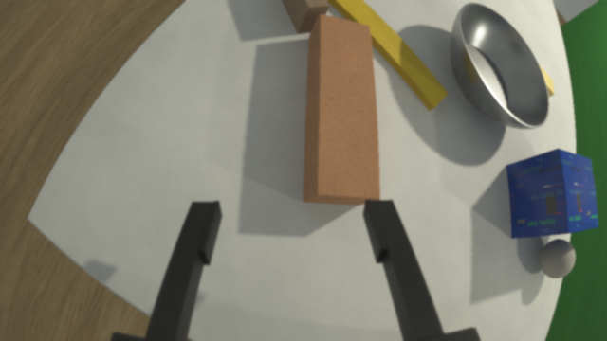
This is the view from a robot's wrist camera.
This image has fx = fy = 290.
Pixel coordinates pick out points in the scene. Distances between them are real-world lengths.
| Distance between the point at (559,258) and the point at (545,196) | 7.7 centimetres |
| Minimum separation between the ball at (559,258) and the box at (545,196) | 0.6 centimetres |
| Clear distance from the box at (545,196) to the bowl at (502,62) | 2.4 centimetres |
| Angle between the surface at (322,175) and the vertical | 88° |
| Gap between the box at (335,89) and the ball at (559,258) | 21.9 centimetres |
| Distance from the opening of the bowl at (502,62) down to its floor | 4.2 centimetres |
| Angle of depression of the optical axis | 71° |
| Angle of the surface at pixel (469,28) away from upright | 36° |
